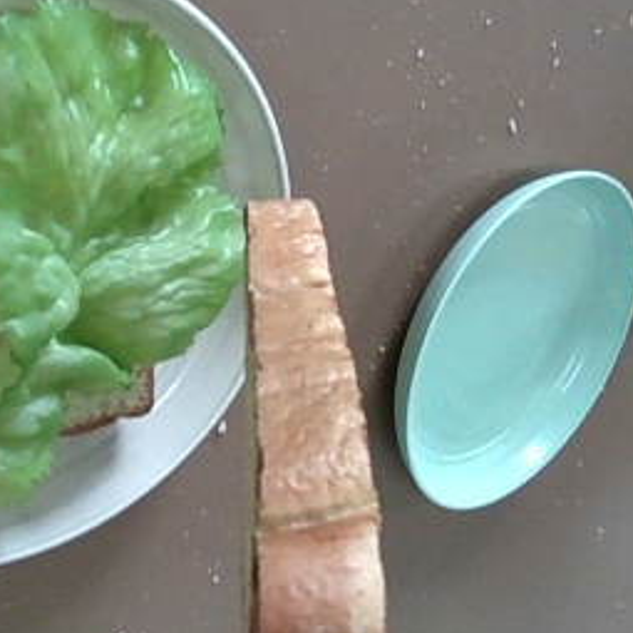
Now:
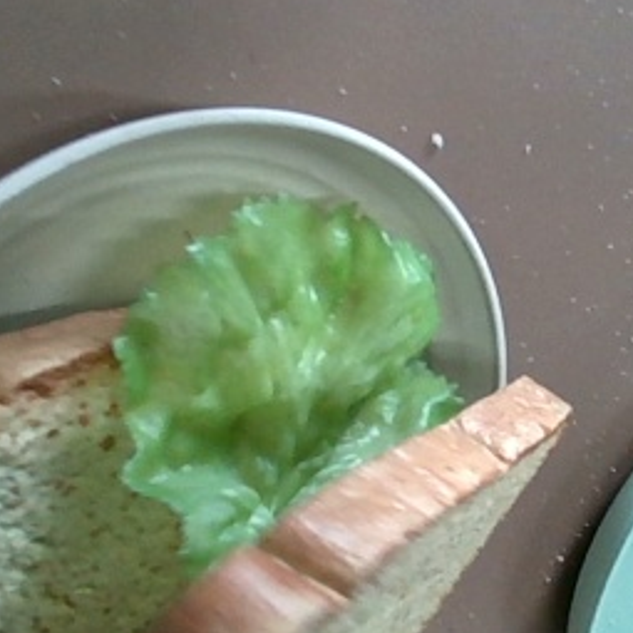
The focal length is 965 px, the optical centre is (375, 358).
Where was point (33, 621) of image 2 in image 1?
out of view
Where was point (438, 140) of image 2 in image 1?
out of view
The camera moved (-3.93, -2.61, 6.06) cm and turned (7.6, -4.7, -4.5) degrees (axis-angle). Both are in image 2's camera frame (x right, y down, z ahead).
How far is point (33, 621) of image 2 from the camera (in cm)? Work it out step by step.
Match in image 1: out of view, so can't triangulate
Estimated depth ≈ 21.2 cm
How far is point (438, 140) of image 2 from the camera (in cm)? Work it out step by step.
Match in image 1: out of view, so can't triangulate
Estimated depth ≈ 28.0 cm
